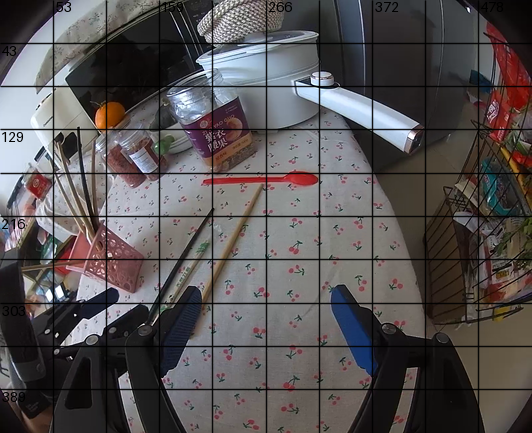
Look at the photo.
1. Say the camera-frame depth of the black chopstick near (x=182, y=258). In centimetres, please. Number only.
26.6
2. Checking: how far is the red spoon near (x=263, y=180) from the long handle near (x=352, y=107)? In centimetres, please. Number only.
17.0
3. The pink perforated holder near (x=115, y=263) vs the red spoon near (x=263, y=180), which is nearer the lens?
pink perforated holder
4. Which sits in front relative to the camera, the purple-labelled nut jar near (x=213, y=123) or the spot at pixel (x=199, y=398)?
spot at pixel (x=199, y=398)
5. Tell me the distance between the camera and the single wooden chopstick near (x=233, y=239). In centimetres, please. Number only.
26.1
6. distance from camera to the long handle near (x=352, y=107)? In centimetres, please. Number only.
20.7
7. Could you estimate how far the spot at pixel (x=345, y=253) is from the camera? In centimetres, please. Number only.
22.2
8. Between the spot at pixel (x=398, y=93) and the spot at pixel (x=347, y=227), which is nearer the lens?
spot at pixel (x=347, y=227)
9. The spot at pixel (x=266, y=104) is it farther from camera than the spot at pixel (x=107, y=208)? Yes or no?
No.
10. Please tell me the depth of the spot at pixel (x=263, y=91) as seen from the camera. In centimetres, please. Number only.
27.2
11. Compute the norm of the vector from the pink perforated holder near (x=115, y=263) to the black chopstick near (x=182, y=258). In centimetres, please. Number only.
10.3
